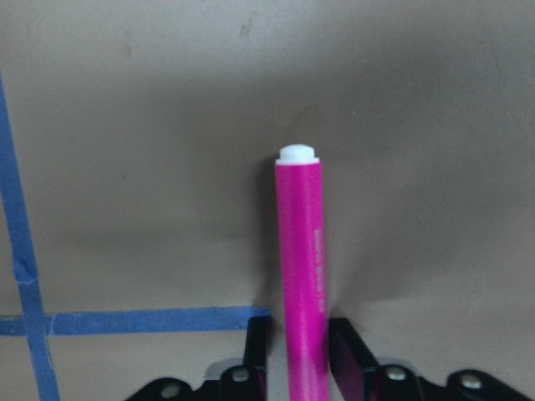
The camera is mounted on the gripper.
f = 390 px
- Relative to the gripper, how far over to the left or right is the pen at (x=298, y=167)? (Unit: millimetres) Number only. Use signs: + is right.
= -3
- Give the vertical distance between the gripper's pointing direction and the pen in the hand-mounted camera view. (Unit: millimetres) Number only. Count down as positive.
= -72
